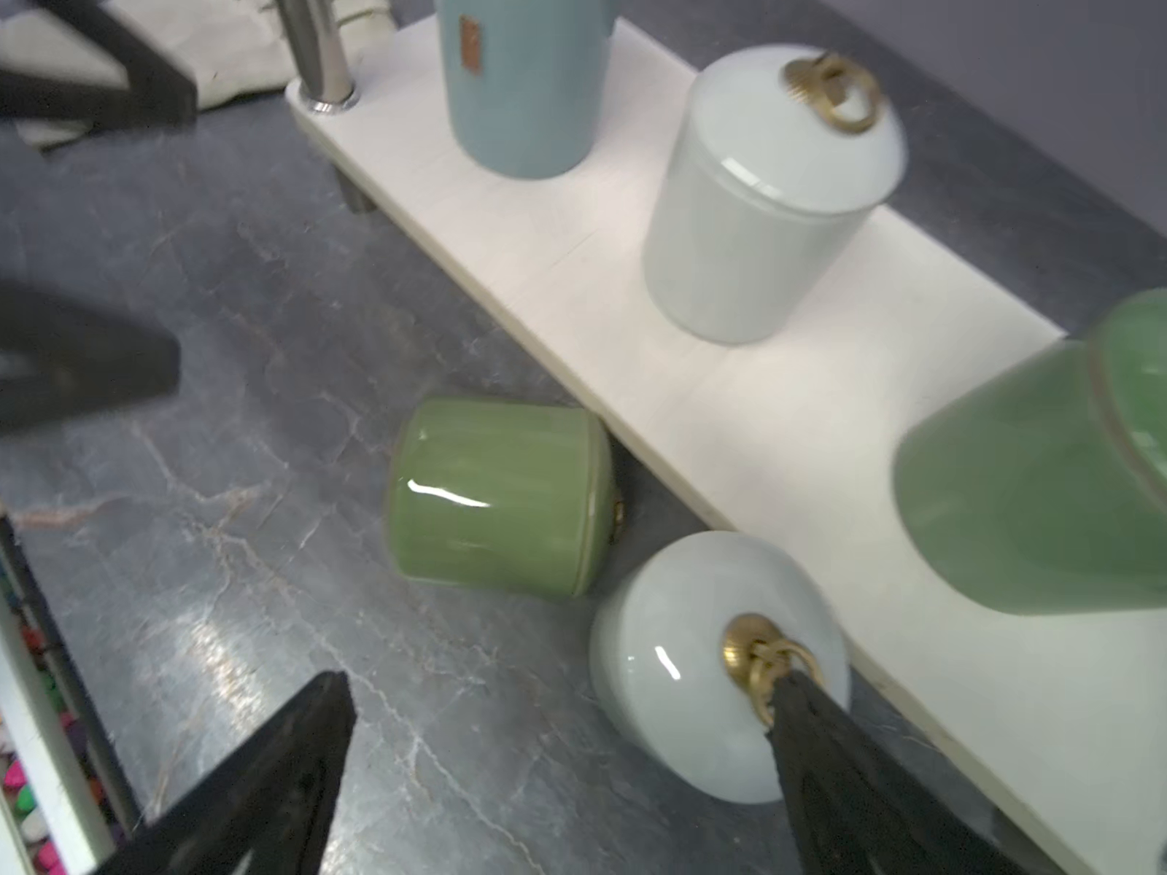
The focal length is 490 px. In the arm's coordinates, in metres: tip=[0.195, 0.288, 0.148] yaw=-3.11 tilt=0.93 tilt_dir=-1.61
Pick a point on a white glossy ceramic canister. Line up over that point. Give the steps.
White glossy ceramic canister: at (787, 162)
Spot straight below the gripper: (528, 695)
Offset right in the picture: about 0.069 m
Offset up in the picture: about 0.140 m
Picture right, in the arm's axes = (cos(yaw), sin(yaw)) = (cos(-3.11), sin(-3.11)) = (-1.000, -0.032)
Picture up, in the arm's axes = (-sin(yaw), cos(yaw)) = (0.032, -1.000)
Move = offset right * picture right + offset up * picture up = 0.069 * (-1.000, -0.032) + 0.140 * (0.032, -1.000) = (-0.065, -0.142) m
New position = tip + move = (0.195, 0.288) + (-0.065, -0.142) = (0.130, 0.146) m
Distance to move = sqrt((-0.065)^2 + (-0.142)^2) = 0.156 m
Lined up already (within 0.02 m)? 0.156 >= 0.02, so no
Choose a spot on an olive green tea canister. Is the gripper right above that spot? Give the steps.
Olive green tea canister: at (500, 494)
Spot straight below the gripper: (528, 695)
Offset right in the picture: about -0.015 m
Offset up in the picture: about 0.059 m
Picture right, in the arm's axes = (cos(yaw), sin(yaw)) = (cos(-3.11), sin(-3.11)) = (-1.000, -0.032)
Picture up, in the arm's axes = (-sin(yaw), cos(yaw)) = (0.032, -1.000)
Move = offset right * picture right + offset up * picture up = -0.015 * (-1.000, -0.032) + 0.059 * (0.032, -1.000) = (0.017, -0.059) m
New position = tip + move = (0.195, 0.288) + (0.017, -0.059) = (0.212, 0.229) m
Distance to move = sqrt(0.017^2 + (-0.059)^2) = 0.061 m
Lined up (within 0.02 m)? 0.061 >= 0.02, so no
